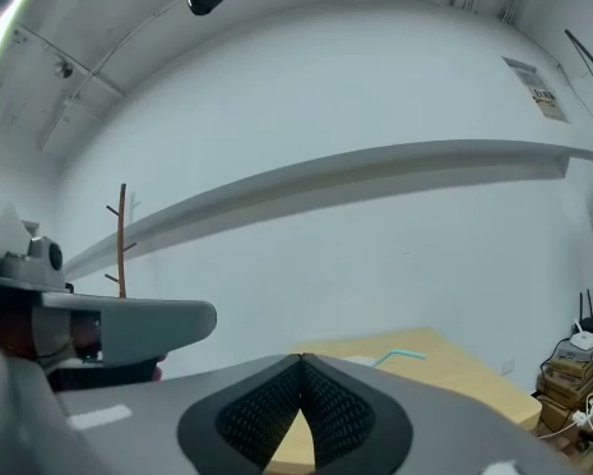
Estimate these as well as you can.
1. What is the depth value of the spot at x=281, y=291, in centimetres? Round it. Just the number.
83
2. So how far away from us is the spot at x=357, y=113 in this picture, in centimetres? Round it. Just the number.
74
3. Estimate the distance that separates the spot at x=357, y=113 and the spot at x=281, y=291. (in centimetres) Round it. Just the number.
85
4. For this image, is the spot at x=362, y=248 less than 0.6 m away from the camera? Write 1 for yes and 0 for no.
0
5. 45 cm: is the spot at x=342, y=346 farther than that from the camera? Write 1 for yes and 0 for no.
1
